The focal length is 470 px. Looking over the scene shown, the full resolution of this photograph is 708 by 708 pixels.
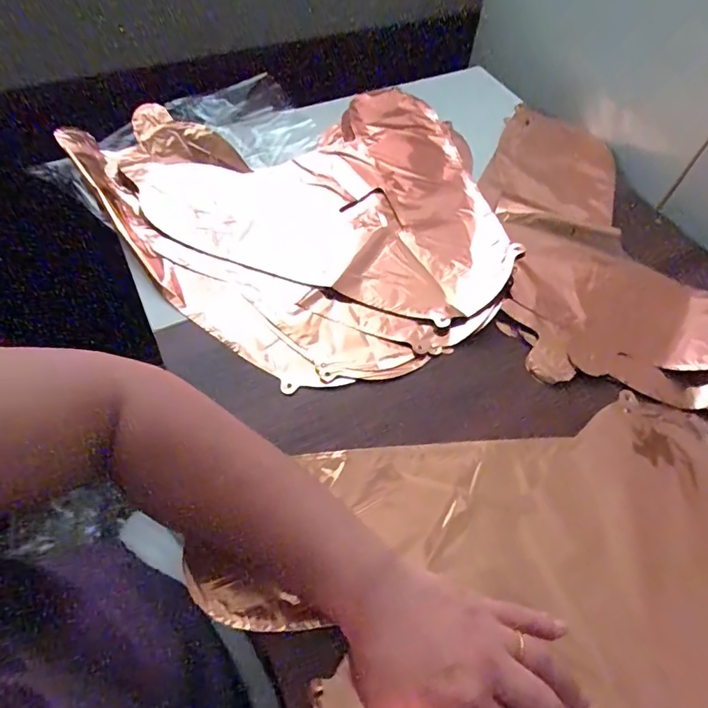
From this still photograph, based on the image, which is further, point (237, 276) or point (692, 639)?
point (237, 276)

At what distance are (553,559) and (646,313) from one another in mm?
268

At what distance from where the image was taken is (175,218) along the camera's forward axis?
49.5 cm

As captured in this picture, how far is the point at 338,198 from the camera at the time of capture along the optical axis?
53.4 centimetres

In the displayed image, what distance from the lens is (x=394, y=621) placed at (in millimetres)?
282

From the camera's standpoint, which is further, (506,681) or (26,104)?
(26,104)

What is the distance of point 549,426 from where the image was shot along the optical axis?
39.6cm

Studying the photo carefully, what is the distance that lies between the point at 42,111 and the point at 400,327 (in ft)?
1.531

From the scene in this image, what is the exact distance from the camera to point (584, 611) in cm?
32.2

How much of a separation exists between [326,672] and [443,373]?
24.0 cm

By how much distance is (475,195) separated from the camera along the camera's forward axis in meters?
0.547

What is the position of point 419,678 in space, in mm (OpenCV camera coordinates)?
(37, 182, 265)

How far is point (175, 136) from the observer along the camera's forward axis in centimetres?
53.5

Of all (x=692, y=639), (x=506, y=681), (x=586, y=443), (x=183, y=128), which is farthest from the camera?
(x=183, y=128)

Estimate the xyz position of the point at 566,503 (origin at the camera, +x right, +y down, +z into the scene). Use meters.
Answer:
(0.162, 0.114, 0.360)

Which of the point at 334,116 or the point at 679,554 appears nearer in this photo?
the point at 679,554

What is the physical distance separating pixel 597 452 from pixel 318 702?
276 millimetres

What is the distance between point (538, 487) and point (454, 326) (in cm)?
15.9

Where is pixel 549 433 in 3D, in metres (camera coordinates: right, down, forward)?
(0.163, 0.066, 0.393)

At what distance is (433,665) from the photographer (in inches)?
10.50

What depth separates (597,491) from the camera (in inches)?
14.45

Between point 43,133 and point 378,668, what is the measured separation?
0.560 metres

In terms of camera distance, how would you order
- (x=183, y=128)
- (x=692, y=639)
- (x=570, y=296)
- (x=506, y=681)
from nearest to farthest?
(x=506, y=681) → (x=692, y=639) → (x=570, y=296) → (x=183, y=128)
